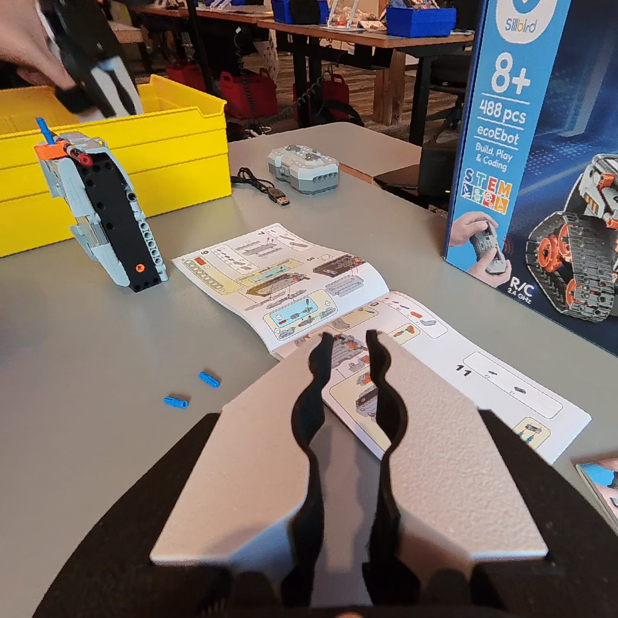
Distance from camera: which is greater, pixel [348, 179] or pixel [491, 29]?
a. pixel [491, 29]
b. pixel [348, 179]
b. pixel [348, 179]
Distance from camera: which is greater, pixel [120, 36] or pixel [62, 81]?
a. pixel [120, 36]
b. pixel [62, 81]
a. pixel [120, 36]
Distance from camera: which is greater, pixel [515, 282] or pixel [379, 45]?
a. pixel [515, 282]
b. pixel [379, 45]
b. pixel [379, 45]
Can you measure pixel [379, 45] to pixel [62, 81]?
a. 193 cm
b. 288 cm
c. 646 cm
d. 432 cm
a. 193 cm
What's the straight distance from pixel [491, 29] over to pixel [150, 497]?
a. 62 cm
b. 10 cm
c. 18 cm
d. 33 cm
d. 33 cm
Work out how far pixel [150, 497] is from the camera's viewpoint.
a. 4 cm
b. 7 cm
b. 7 cm
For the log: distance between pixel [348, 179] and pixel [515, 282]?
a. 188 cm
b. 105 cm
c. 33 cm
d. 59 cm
c. 33 cm
